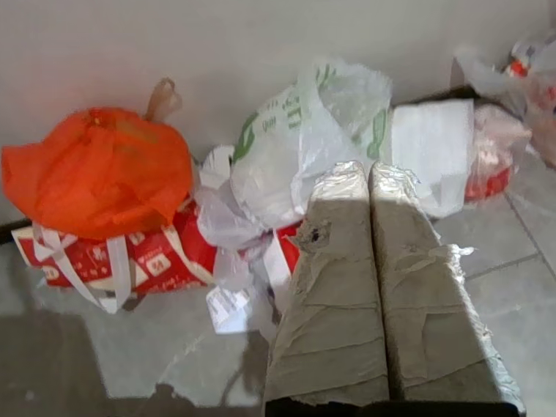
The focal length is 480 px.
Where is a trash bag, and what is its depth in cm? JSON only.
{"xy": [314, 128], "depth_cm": 66.2}
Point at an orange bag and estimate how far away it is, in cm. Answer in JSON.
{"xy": [97, 182], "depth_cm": 61.8}
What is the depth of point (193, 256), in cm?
76.7
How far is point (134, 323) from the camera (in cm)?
82.5
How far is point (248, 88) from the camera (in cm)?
80.7
